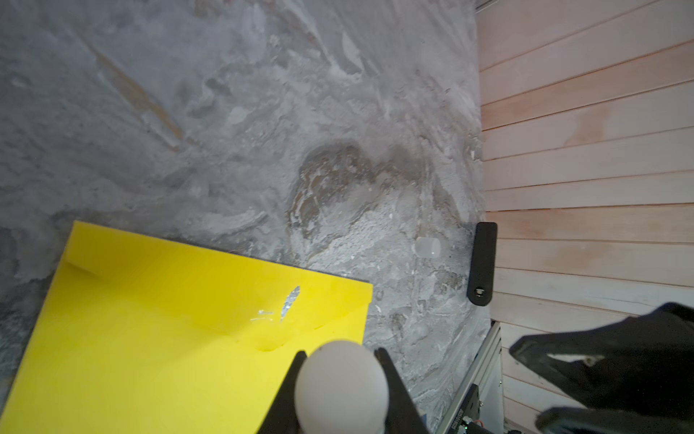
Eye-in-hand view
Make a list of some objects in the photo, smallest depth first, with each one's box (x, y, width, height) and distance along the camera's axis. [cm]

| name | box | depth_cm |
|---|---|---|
| yellow envelope | [0, 222, 372, 212] | 12.3 |
| black plastic bracket | [467, 222, 31, 84] | 46.3 |

